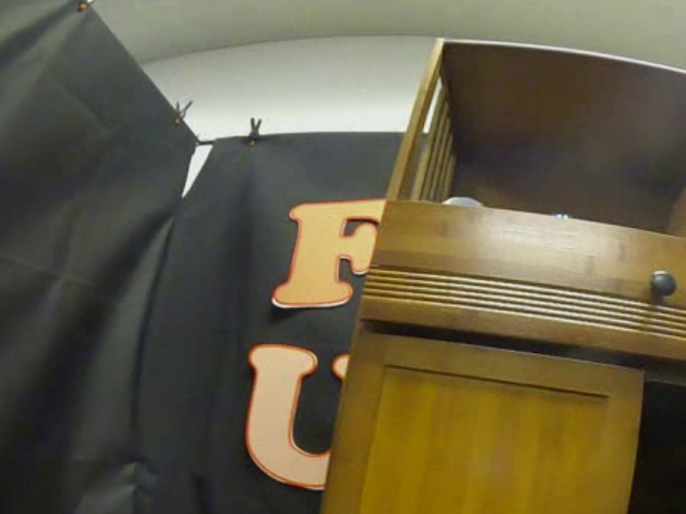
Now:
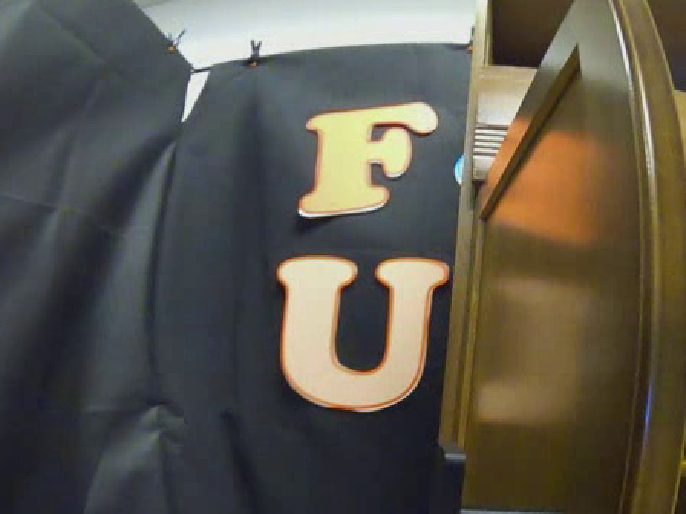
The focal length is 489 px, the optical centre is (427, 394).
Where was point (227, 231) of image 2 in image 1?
[211, 311]
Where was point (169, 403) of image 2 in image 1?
[145, 460]
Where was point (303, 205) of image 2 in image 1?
[277, 295]
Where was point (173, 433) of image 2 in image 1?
[147, 488]
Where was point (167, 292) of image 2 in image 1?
[153, 361]
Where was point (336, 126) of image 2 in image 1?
[314, 217]
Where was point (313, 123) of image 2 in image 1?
[295, 212]
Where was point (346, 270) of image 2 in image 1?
[308, 360]
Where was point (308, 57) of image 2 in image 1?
[301, 140]
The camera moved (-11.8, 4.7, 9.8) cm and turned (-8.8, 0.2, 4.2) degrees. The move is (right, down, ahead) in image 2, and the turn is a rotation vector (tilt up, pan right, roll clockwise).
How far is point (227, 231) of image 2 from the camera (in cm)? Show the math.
In image 1: (211, 311)
Lens distortion: too large to triangulate
Depth by eye ≈ 99.3 cm
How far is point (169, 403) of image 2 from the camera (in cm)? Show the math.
In image 1: (145, 460)
Lens distortion: too large to triangulate
Depth by eye ≈ 93.2 cm
